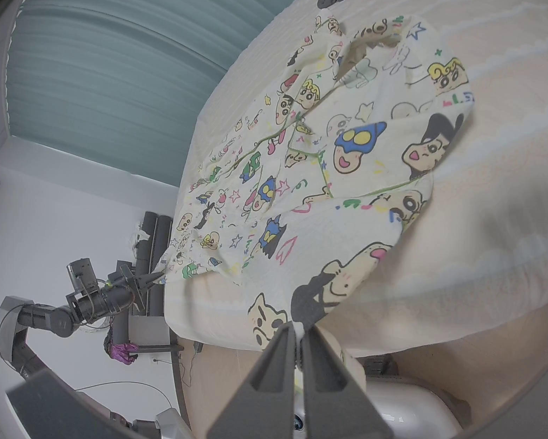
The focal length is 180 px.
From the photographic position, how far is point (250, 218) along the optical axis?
0.817 ft

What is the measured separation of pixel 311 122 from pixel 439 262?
209mm

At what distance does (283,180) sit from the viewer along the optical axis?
8.36 inches

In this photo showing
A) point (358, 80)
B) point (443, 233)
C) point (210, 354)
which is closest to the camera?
point (443, 233)

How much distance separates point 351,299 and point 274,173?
0.559 feet

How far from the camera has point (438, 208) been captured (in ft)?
0.318

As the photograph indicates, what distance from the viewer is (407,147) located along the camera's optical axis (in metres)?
0.109

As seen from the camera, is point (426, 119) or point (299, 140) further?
point (299, 140)

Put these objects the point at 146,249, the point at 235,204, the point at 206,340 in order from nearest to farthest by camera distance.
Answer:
the point at 235,204
the point at 206,340
the point at 146,249

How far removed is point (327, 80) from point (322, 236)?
215 millimetres

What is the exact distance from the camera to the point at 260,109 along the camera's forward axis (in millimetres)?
340

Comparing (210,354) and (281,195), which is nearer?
(281,195)

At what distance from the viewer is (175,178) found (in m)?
2.309

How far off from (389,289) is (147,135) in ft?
7.615

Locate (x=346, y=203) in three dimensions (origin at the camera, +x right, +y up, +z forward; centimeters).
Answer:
(5.3, 1.2, 12.7)

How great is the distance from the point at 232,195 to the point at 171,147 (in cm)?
205.2

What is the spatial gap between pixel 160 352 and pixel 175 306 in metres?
2.071

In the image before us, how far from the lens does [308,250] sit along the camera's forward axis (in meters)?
0.128

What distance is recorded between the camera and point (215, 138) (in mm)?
596

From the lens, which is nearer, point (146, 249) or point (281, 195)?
point (281, 195)

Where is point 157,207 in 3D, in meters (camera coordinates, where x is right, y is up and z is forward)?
(-1.505, 0.159, 2.146)

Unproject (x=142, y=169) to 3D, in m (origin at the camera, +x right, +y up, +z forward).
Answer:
(-1.670, 0.633, 2.003)

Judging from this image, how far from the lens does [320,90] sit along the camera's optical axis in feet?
0.687
